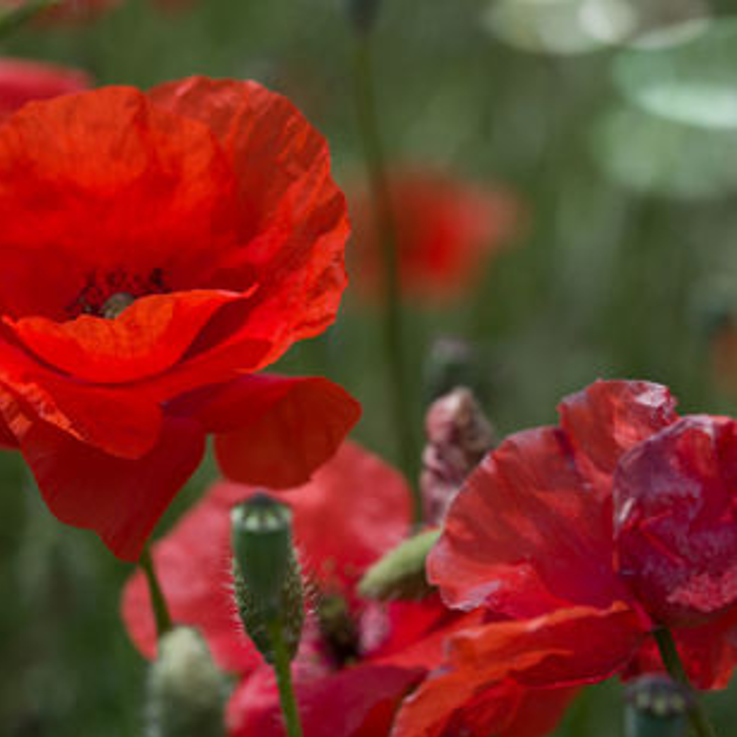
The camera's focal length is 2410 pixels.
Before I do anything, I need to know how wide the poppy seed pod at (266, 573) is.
About 0.008 metres
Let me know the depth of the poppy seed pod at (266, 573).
About 0.303 metres
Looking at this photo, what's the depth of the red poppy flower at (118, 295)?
About 0.371 metres
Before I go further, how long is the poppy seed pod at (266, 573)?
About 0.021 metres
